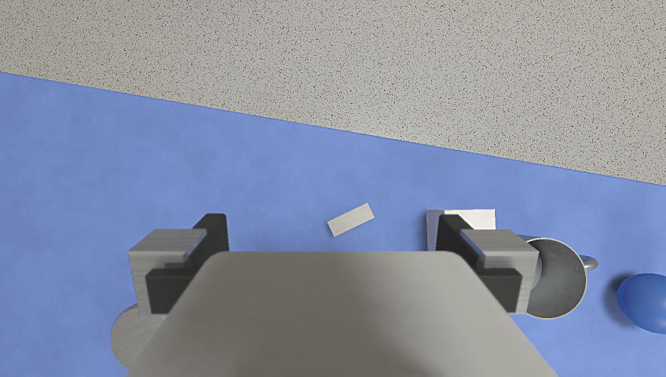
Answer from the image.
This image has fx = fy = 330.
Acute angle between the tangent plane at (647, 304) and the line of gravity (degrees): 39
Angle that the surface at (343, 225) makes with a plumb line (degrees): 90
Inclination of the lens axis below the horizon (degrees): 85
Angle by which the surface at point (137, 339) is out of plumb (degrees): 90
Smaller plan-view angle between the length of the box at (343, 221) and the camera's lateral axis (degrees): 26
